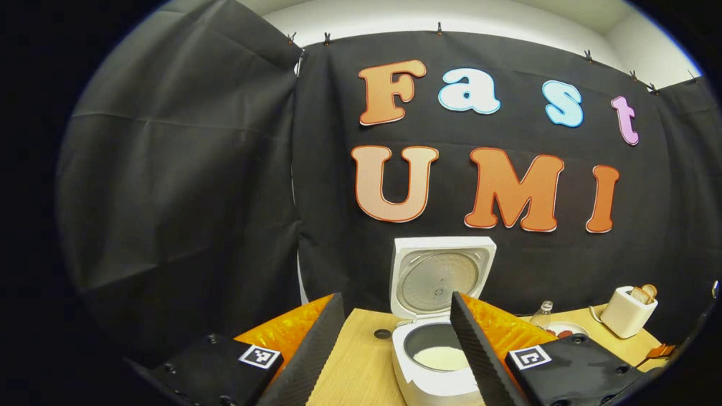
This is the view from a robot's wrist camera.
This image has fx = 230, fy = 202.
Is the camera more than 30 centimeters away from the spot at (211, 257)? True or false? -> True.
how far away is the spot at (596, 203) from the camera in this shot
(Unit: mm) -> About 516 millimeters.
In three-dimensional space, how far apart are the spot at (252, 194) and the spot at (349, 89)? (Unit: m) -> About 0.607 meters.
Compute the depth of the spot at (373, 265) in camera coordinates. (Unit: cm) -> About 89.7 centimeters.
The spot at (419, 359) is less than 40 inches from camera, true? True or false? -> True.
